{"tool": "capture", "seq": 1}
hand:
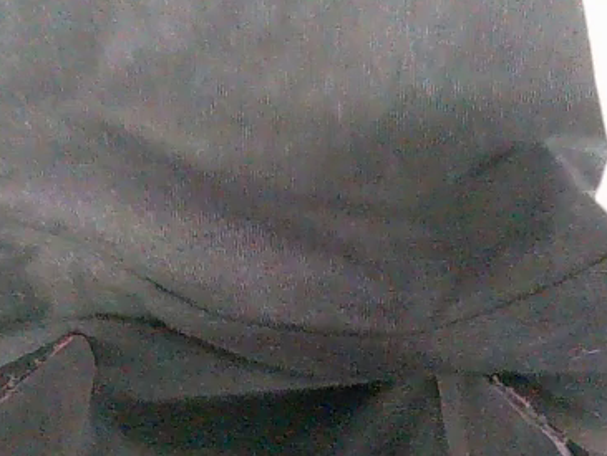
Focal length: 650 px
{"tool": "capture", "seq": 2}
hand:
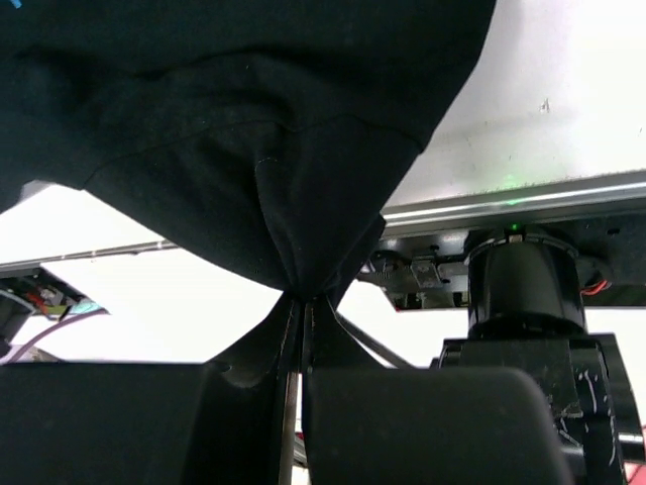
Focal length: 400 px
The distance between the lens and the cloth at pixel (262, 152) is eight inches.
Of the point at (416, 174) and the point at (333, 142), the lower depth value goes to the point at (333, 142).
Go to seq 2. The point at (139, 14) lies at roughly seven inches from the camera.
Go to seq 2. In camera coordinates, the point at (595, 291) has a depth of ten inches.
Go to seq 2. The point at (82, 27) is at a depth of eight inches.
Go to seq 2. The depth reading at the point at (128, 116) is eight inches.
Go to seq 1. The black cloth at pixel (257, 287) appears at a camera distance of five inches.
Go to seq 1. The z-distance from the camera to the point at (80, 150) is five inches.
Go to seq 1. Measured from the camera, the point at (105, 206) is five inches away.
